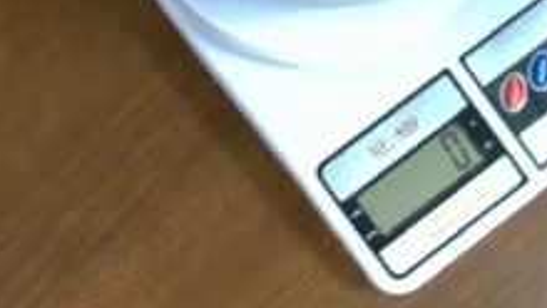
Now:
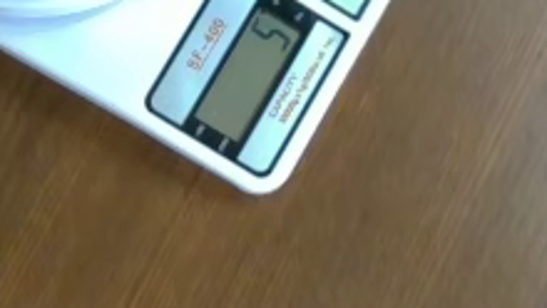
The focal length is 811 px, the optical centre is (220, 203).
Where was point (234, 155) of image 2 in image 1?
[378, 248]
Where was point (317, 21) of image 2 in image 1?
[503, 155]
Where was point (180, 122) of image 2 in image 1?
[341, 199]
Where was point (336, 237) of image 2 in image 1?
out of view
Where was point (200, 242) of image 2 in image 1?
out of view
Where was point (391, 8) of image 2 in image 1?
out of view
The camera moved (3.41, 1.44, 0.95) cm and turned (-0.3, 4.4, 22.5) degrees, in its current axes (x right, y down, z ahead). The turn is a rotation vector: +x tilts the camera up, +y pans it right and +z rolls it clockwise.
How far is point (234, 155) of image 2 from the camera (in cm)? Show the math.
Match in image 1: (378, 248)
Lens distortion: small
With the camera's turn undone = (378, 248) rotated by (0.3, -4.4, -22.5) degrees = (320, 192)
Parallax in x = 320 - 234 = 86 px
Pixels from centre = 320 - 220 = 100 px
Depth = (focal length * move right - pixels from centre * move ahead) / parallax = (811 * 3.41 - 100 * 0.95) / 86 = (2765.51 - 95) / 86 = 2670.51 / 86 = 31.1 cm
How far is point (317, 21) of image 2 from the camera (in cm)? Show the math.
Match in image 1: (503, 155)
Lens distortion: small
With the camera's turn undone = (503, 155) rotated by (0.3, -4.4, -22.5) degrees = (397, 61)
Parallax in x = 397 - 317 = 80 px
Pixels from centre = 397 - 220 = 177 px
Depth = (focal length * move right - pixels from centre * move ahead) / parallax = (811 * 3.41 - 177 * 0.95) / 80 = (2765.51 - 168.15) / 80 = 2597.36 / 80 = 32.5 cm
